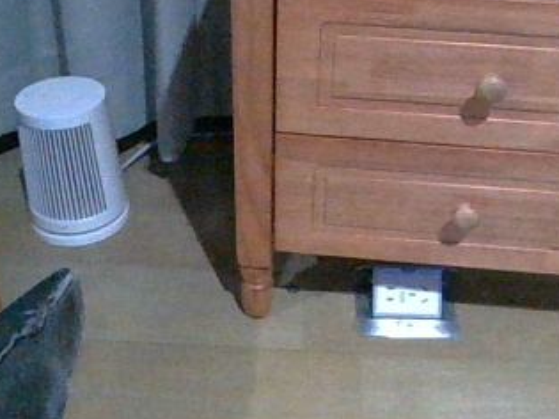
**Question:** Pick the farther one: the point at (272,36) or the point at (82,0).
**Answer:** the point at (82,0)

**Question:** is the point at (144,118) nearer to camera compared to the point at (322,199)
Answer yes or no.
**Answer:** no

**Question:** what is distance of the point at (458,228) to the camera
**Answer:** about 725 mm

